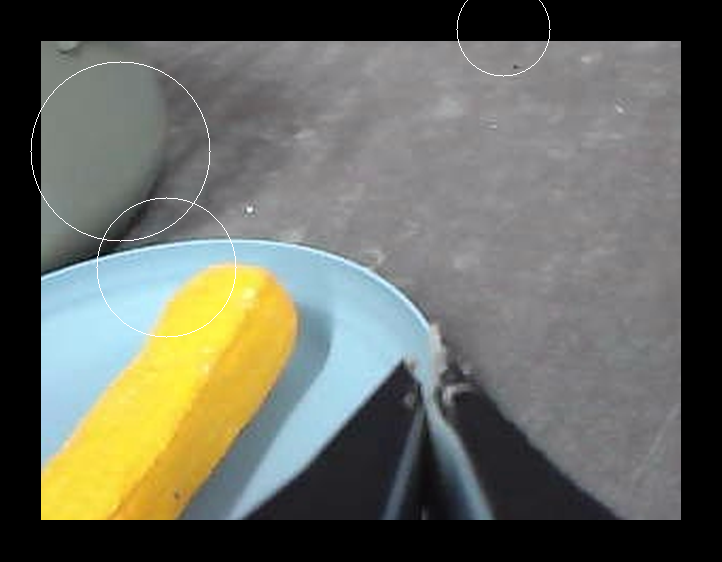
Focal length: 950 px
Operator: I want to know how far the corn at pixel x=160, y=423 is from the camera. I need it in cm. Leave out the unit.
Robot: 27
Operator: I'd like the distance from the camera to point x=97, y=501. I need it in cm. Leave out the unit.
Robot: 25
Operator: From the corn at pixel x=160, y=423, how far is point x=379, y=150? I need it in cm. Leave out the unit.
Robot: 22
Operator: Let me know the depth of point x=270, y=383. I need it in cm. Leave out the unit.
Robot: 31
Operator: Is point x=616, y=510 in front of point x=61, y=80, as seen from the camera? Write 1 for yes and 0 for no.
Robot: 1
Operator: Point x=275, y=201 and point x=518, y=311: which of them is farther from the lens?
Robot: point x=275, y=201
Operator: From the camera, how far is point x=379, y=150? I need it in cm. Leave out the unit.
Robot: 46
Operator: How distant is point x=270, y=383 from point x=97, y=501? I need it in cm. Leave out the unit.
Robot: 7
